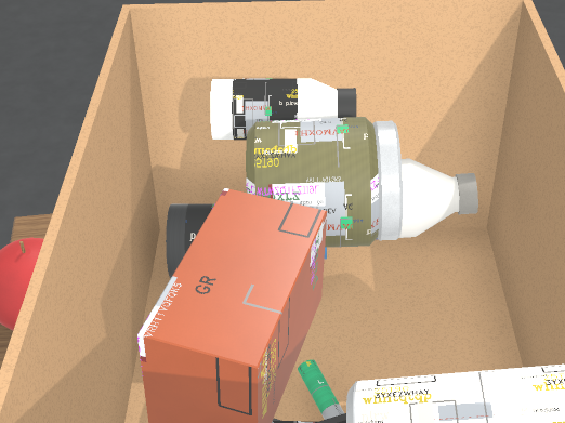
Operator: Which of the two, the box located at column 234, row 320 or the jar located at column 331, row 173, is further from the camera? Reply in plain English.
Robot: The jar, by depth.
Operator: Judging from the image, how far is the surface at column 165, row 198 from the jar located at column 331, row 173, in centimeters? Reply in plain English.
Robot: Best guess: 25.1 centimetres.
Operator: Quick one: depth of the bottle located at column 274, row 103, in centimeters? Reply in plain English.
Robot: It's about 61.6 centimetres away.
